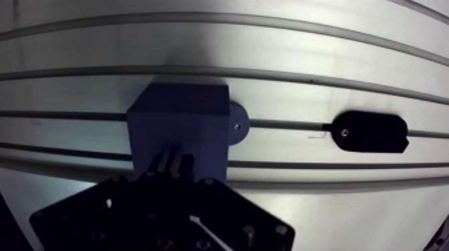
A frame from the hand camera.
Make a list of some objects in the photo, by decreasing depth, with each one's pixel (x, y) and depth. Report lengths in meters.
black plastic part: [352, 131]; 0.244 m
black plastic part: [154, 211]; 0.105 m

